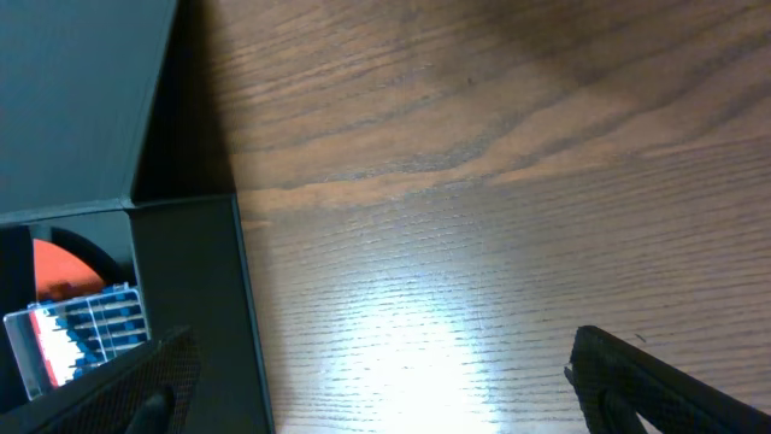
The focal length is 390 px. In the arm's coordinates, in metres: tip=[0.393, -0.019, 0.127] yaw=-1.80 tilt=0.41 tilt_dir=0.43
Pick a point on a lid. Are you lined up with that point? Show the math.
Lid: pixel (84, 46)
Where the gripper would land: (444, 251)
Error right in the picture ≈ -0.223 m
Error up in the picture ≈ 0.123 m
Picture right, in the arm's axes = (cos(yaw), sin(yaw)) = (cos(-1.80), sin(-1.80)) = (-0.227, -0.974)
Picture up, in the arm's axes = (-sin(yaw), cos(yaw)) = (0.974, -0.227)
Move = error right × picture right + error up × picture up = -0.223 × (-0.227, -0.974) + 0.123 × (0.974, -0.227) = (0.170, 0.189) m
Target = tip + move = (0.393, -0.019) + (0.170, 0.189) = (0.563, 0.170) m
Distance to move = √(0.170² + 0.189²) = 0.254 m
Lined up (within 0.02 m)? 0.254 ≥ 0.02, so no
